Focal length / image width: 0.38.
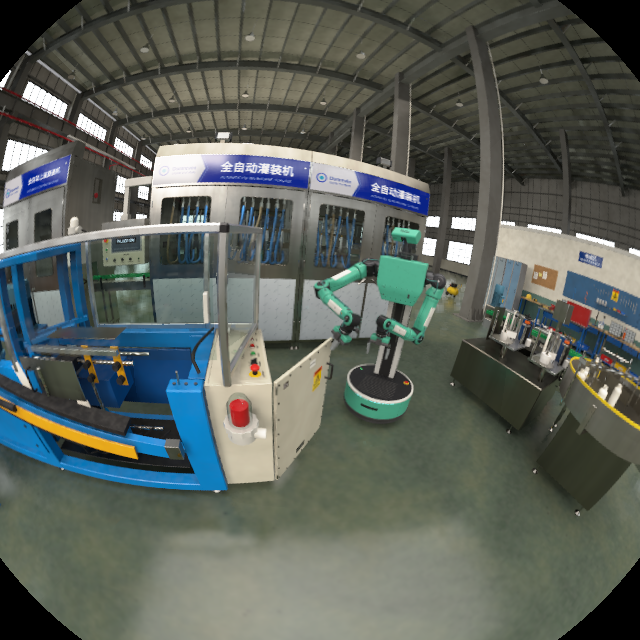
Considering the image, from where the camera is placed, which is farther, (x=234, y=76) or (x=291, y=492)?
(x=234, y=76)

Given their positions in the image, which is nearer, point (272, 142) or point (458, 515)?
point (458, 515)

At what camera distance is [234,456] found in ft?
3.283

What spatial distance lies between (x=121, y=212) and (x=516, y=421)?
66.650ft

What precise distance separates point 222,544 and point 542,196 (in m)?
22.042

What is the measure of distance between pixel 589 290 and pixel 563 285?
2.955 ft

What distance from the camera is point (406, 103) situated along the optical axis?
20.982ft

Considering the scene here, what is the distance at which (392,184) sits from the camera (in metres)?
2.486

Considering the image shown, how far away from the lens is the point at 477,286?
477.0 centimetres

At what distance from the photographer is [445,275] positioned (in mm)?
16352

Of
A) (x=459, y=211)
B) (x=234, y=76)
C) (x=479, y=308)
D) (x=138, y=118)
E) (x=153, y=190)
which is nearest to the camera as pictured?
(x=153, y=190)

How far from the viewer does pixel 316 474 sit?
4.226ft

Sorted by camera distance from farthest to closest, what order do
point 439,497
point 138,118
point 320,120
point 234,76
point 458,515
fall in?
point 320,120
point 138,118
point 234,76
point 439,497
point 458,515

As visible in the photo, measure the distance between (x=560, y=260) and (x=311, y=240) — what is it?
7.304 metres

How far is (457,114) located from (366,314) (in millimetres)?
13945

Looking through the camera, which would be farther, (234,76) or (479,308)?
(234,76)

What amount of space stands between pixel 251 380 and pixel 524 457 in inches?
88.08

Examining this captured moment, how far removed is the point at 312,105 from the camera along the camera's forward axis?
32.906 ft

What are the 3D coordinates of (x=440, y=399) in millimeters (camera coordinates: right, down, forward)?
(1215, 802, 2124)

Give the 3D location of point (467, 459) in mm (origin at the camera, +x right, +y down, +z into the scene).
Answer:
(1122, 1061, 1370)

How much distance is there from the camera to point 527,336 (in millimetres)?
1768

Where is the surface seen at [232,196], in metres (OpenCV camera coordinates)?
(-0.870, -1.228, 2.064)

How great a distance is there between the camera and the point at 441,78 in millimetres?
5657
